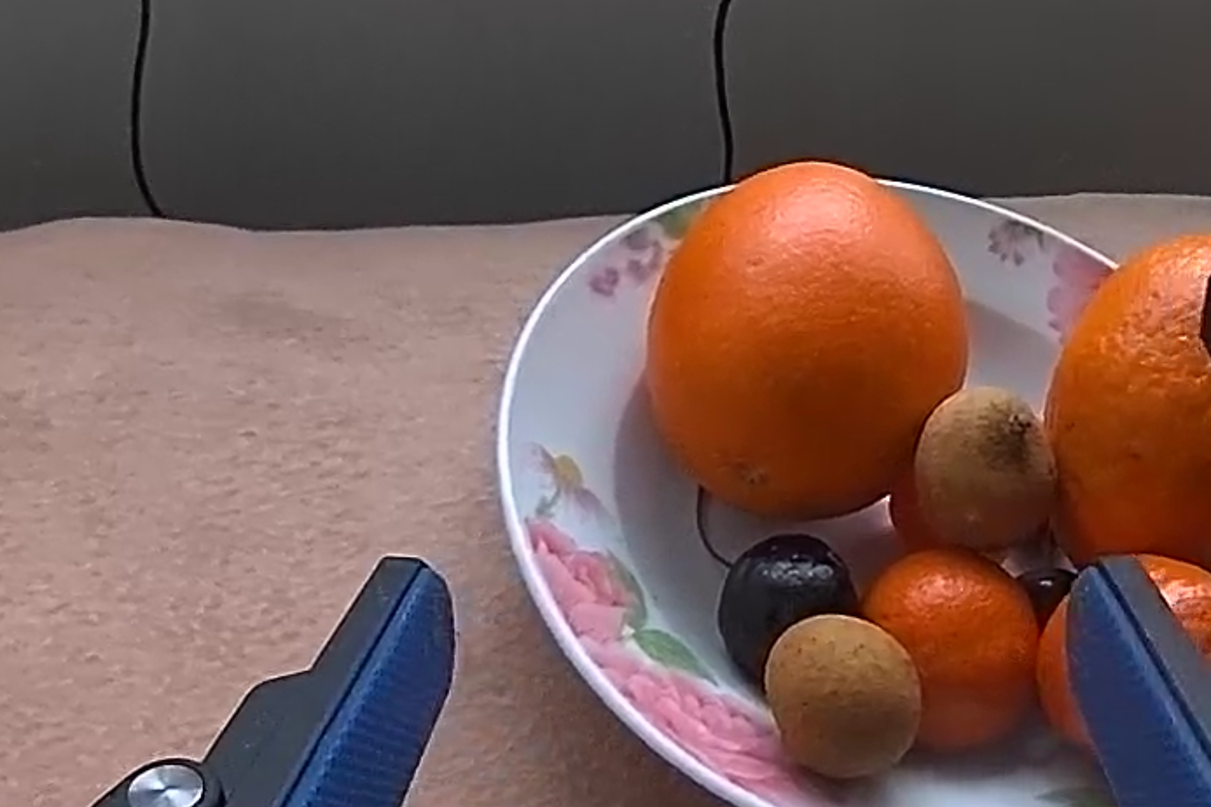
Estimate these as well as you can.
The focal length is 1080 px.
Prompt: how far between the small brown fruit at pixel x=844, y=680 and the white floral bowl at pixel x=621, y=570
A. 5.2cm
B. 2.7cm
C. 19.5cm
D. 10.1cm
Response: A

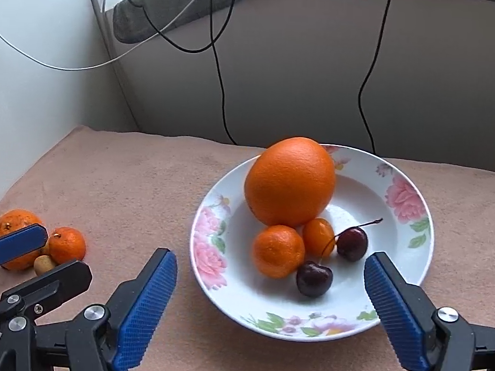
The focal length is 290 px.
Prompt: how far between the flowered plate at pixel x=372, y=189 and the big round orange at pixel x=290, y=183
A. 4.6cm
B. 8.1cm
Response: B

